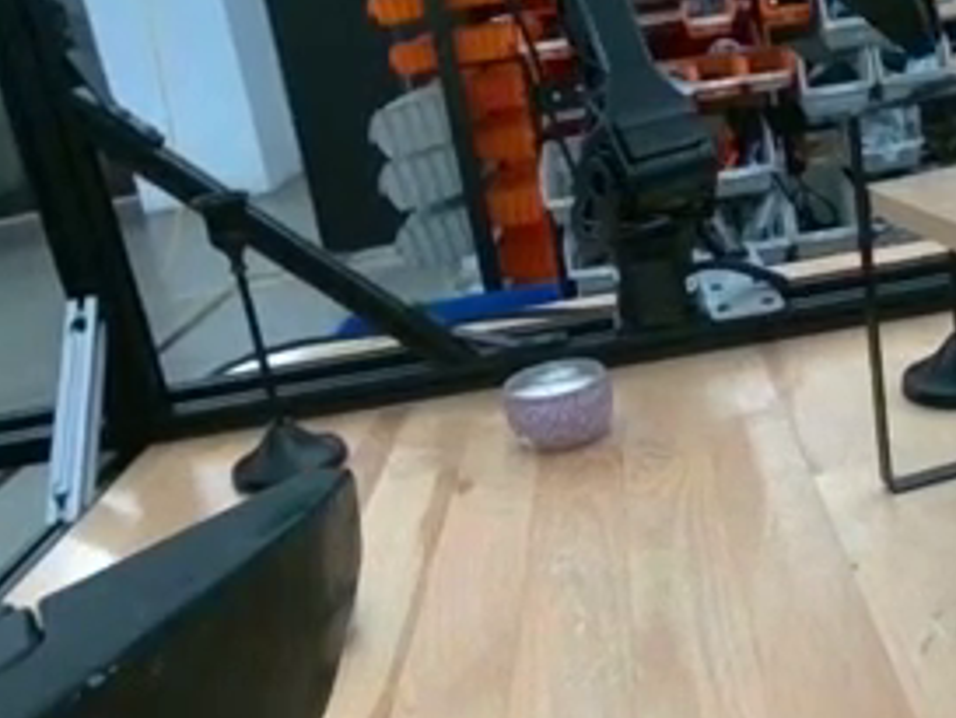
(1) Does the purple-patterned bowl have a width larger than 2 centimeters?
(A) Yes
(B) No
Solution: (A)
(2) The tall holder seen at [285, 439] to the purple-patterned bowl seen at [558, 411], how far?
(A) 18.2 centimeters
(B) 61.0 centimeters
(C) 10.0 centimeters
(D) 33.3 centimeters
Solution: (A)
